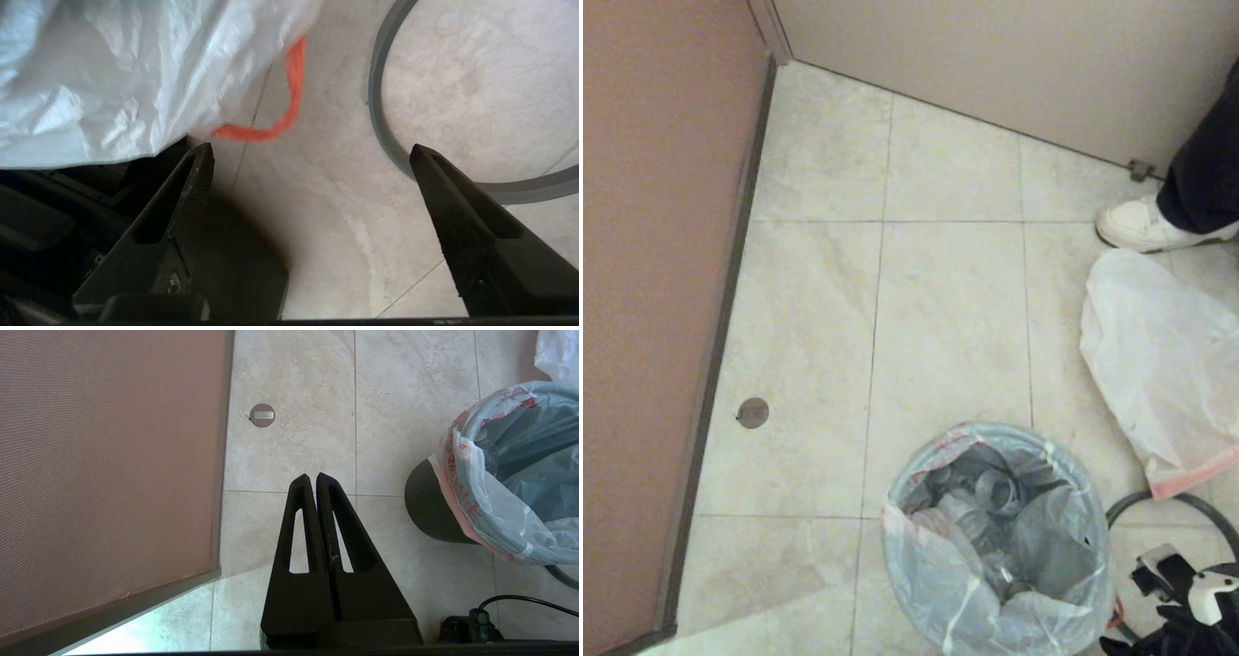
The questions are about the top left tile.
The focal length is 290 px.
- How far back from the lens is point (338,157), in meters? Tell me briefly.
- Point (338,157) has a depth from the camera of 0.367 m.
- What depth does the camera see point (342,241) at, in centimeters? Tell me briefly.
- In this image, the depth of point (342,241) is roughly 42.8 cm.
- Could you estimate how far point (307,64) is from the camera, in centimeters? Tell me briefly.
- The depth of point (307,64) is 31.6 cm.
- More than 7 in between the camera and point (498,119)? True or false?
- true
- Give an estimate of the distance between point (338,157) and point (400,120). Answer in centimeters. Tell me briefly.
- The estimated distance from point (400,120) to point (338,157) is 8.7 cm.
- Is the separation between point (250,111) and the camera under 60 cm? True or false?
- true
